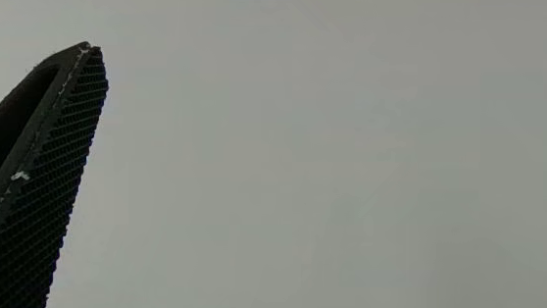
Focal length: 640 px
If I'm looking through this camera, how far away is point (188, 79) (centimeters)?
The distance between the lens and point (188, 79) is 34.5 centimeters.
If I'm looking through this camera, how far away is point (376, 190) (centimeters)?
The distance between the lens and point (376, 190) is 28.3 centimeters.
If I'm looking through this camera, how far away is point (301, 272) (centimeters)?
The distance between the lens and point (301, 272) is 25.6 centimeters.
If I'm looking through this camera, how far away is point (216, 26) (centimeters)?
The distance between the lens and point (216, 26) is 38.1 centimeters.
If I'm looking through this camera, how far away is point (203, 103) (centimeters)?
The distance between the lens and point (203, 103) is 33.1 centimeters.
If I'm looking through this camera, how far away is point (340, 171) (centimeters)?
The distance between the lens and point (340, 171) is 29.2 centimeters.
